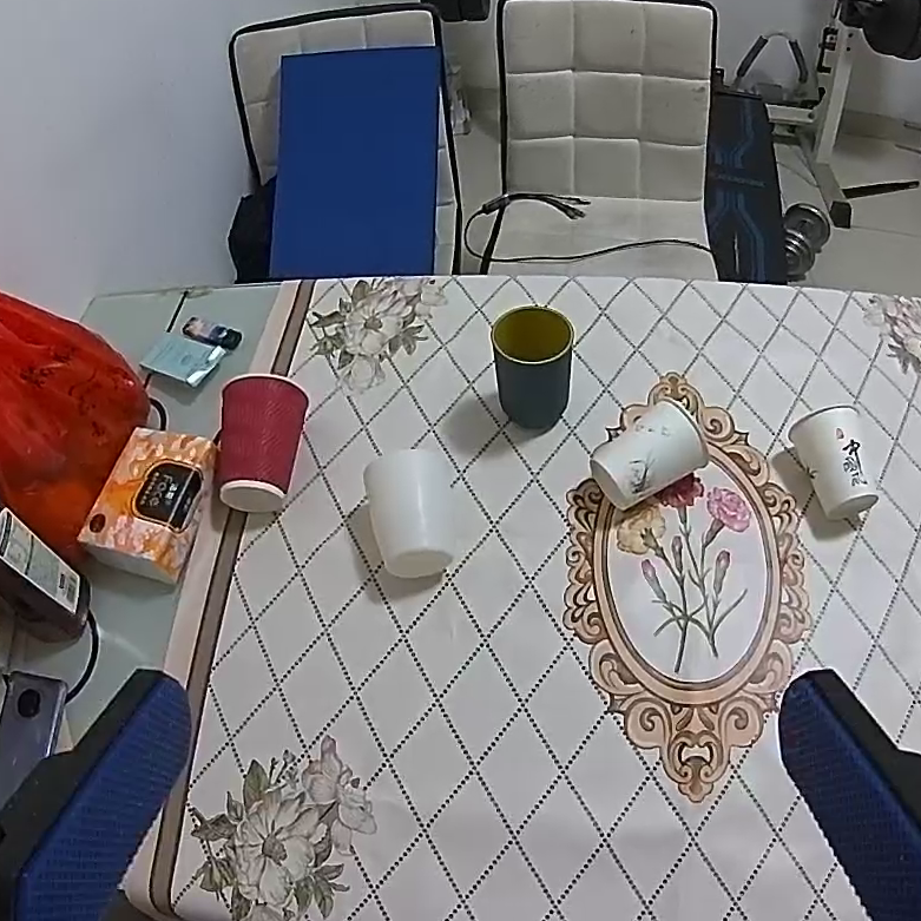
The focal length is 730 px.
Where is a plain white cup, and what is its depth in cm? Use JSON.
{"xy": [406, 484], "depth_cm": 60.4}
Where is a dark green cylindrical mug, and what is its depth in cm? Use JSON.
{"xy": [531, 335], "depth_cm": 65.9}
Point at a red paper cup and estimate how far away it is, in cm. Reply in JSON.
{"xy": [262, 409], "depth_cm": 66.6}
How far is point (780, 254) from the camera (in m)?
1.712
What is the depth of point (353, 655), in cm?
59.2
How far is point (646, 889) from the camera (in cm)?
46.5
